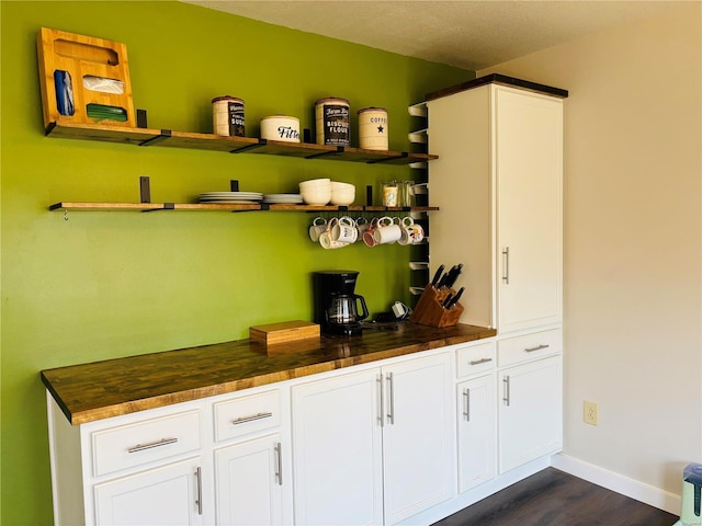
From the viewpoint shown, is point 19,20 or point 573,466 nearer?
point 19,20

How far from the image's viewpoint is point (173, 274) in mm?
2346

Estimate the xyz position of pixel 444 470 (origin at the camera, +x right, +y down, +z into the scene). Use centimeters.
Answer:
(42, 94, 252)

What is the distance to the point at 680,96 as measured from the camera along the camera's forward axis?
2.46 metres

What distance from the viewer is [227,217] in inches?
97.4

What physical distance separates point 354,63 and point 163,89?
40.3 inches

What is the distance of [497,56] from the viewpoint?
3.10 m

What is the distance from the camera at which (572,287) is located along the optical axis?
294cm

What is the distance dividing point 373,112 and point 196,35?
0.86 meters

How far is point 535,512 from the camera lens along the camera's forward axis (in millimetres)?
2600

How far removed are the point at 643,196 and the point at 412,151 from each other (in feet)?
3.89

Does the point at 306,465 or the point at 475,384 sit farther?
the point at 475,384

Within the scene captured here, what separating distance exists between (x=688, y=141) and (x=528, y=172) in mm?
684

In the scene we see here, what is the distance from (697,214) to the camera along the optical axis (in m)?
2.42

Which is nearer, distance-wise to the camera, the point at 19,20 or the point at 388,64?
the point at 19,20

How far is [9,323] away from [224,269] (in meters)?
0.84

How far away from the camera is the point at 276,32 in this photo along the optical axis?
2604 mm

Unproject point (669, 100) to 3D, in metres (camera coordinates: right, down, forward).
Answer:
(1.43, -0.73, 2.50)

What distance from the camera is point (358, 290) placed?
2.89 metres

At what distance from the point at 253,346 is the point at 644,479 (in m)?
1.98

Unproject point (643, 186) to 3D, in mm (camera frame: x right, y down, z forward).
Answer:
(1365, -356, 2602)
